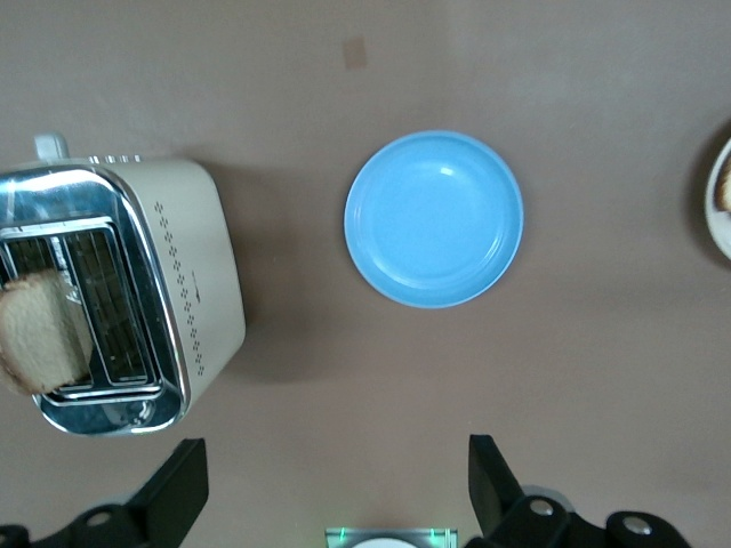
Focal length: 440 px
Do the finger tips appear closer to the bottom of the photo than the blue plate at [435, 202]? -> Yes.
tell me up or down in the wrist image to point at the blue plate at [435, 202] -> Up.
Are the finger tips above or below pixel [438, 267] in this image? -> Below.
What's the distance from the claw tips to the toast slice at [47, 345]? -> Around 33.9 centimeters.
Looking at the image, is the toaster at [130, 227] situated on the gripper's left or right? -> Left.
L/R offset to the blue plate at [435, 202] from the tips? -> 8.5 centimeters right.
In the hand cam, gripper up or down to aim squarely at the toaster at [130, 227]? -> Up.
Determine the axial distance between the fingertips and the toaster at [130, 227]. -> Around 20.0 centimeters.
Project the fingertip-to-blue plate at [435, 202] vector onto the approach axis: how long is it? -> Around 35.3 centimeters.
